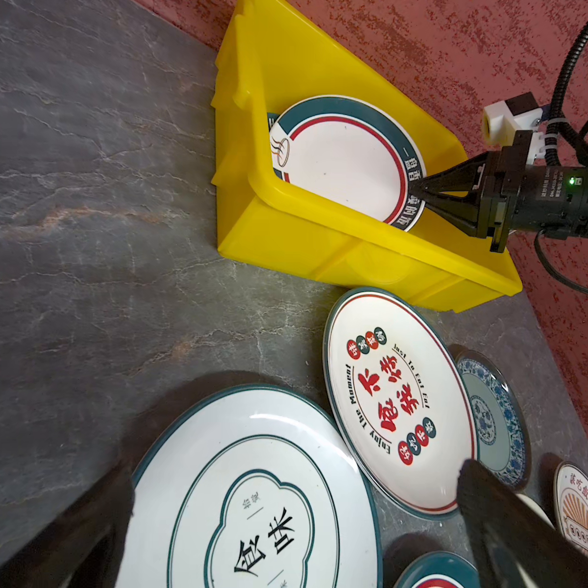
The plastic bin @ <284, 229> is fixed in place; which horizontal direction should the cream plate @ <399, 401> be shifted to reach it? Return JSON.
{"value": "left"}

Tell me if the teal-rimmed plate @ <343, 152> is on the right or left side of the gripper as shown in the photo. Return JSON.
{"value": "right"}

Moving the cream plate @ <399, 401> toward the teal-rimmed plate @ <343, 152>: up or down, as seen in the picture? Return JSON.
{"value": "up"}

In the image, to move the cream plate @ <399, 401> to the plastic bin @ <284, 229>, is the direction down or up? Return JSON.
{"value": "up"}

